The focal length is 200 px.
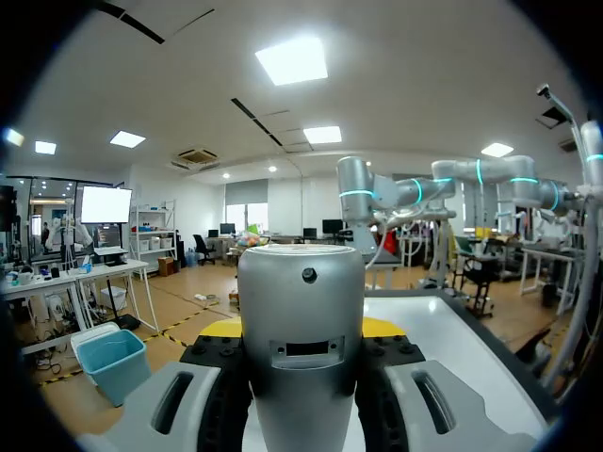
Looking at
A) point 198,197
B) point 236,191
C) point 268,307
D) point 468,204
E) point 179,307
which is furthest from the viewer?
point 236,191

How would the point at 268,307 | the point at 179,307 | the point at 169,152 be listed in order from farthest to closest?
the point at 169,152
the point at 179,307
the point at 268,307

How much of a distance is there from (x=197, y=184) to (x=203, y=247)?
5.837 ft

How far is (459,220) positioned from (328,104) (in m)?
4.072

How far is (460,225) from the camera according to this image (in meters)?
3.838

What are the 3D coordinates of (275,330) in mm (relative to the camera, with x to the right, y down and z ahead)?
(-11, 36, 67)

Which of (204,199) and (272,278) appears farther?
(204,199)

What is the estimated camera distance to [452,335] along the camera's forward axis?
377 mm

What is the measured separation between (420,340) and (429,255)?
436.9 centimetres

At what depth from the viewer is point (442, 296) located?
670mm

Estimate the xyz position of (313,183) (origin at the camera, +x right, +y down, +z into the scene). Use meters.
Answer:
(0.184, -1.283, 5.028)

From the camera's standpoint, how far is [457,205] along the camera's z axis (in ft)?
12.638

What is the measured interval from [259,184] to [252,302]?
18.225 ft

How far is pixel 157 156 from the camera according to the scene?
119.99 inches

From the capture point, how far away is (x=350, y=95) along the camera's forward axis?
1.983 meters

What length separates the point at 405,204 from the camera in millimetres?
647

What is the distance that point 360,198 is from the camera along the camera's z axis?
1.717 ft

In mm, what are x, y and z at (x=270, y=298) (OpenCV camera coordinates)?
(-13, 23, 68)

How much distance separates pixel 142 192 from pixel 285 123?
353.3cm

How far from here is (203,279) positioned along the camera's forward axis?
138.29 inches

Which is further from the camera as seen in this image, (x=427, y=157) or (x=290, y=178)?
(x=290, y=178)

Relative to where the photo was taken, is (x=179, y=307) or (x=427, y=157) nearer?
(x=179, y=307)

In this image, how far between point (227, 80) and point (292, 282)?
7.659 feet
